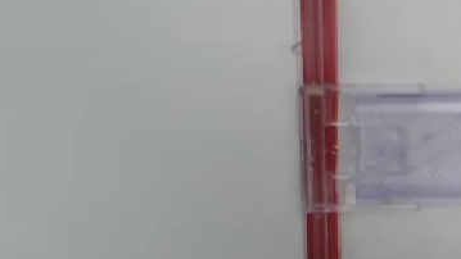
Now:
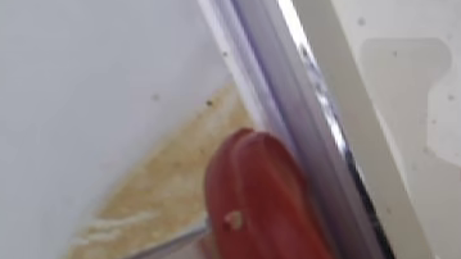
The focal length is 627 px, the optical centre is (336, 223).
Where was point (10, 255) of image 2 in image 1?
out of view
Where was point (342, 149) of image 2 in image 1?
out of view
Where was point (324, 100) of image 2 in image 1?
out of view
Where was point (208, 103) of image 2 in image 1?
out of view
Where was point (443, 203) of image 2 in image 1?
out of view
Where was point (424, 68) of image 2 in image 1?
out of view
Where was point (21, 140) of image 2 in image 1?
out of view
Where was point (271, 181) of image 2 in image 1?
out of view
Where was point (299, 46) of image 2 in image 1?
out of view
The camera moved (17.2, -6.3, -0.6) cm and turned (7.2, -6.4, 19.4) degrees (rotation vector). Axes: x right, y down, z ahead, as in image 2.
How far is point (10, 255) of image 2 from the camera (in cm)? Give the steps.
In image 1: out of view, so can't triangulate
Estimated depth ~ 19.0 cm
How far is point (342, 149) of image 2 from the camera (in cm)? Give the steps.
In image 1: out of view, so can't triangulate
Estimated depth ~ 17.5 cm
